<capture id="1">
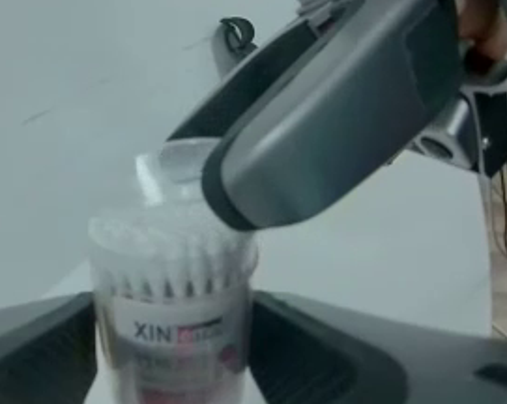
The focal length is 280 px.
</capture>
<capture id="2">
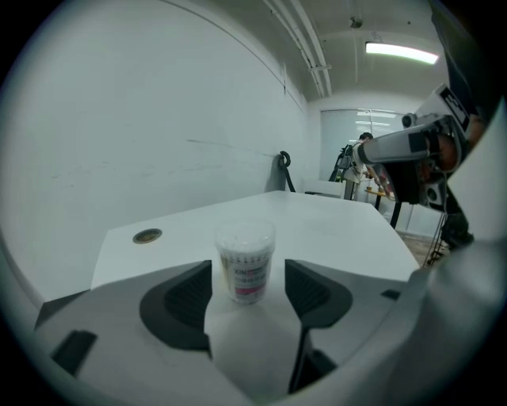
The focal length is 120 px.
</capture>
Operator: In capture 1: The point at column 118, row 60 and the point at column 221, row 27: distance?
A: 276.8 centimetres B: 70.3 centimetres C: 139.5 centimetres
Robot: B
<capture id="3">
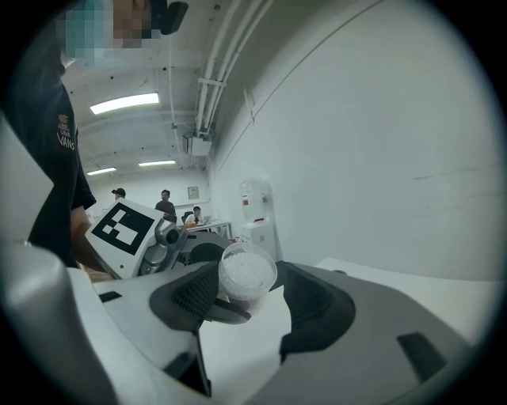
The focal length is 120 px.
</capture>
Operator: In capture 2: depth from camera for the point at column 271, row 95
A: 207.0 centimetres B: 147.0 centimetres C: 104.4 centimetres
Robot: C
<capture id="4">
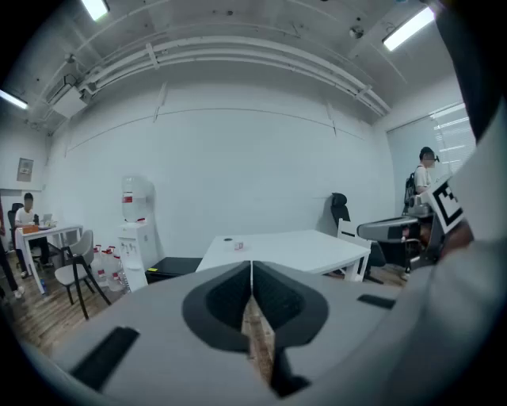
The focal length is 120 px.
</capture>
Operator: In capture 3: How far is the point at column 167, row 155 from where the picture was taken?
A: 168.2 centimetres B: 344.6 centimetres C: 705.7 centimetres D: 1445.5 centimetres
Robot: B
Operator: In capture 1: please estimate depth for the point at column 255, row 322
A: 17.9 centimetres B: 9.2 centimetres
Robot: B
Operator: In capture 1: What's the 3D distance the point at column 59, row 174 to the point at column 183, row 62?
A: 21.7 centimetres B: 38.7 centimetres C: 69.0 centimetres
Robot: C
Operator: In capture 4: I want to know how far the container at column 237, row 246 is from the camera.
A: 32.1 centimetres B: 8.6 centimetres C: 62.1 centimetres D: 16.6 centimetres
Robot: C
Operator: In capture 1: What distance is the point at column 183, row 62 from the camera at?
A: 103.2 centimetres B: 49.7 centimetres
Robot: A
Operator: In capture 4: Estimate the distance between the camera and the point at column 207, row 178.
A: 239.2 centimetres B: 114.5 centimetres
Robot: B
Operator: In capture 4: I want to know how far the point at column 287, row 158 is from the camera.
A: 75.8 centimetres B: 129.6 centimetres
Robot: B
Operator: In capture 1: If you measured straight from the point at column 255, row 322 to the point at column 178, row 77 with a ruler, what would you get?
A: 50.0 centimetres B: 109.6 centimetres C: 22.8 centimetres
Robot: B
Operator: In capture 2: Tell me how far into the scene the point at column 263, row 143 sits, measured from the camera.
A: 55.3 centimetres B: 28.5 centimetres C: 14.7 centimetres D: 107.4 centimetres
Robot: D
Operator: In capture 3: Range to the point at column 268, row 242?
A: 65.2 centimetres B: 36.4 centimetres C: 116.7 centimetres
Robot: C
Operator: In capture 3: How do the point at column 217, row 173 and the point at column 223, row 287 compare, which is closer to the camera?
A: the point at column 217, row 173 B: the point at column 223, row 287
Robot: B
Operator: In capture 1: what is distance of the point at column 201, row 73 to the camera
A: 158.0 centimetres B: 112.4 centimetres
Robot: B
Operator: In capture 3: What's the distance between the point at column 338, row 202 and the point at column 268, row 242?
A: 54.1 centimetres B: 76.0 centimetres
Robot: B
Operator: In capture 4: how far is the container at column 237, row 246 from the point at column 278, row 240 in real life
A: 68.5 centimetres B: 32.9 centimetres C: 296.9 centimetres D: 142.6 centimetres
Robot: B
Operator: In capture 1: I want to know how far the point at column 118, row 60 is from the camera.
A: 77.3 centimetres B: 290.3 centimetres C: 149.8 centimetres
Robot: A
